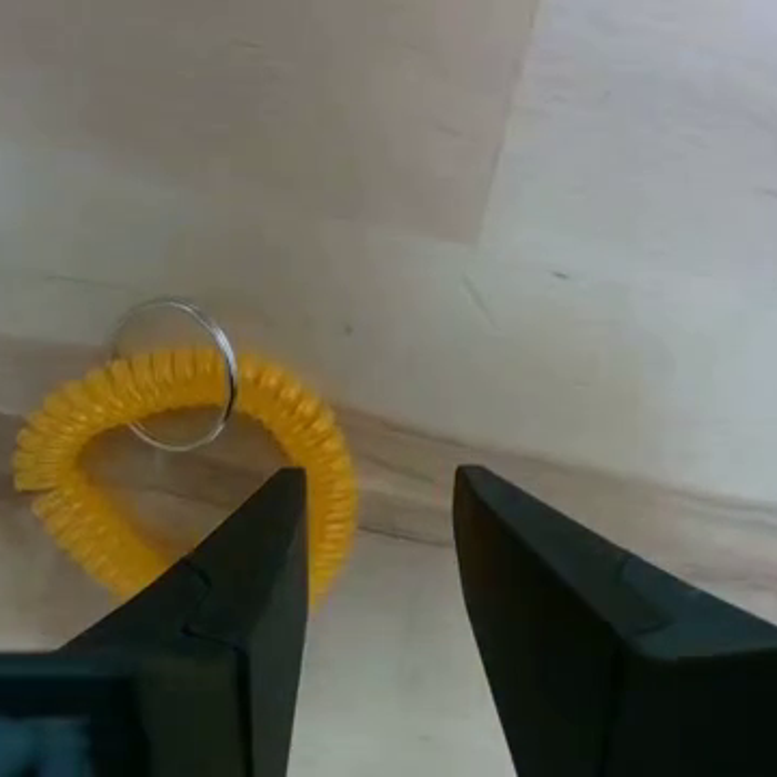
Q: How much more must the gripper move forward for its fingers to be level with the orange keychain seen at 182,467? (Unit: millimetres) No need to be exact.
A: 11 mm
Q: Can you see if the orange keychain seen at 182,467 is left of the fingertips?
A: Yes
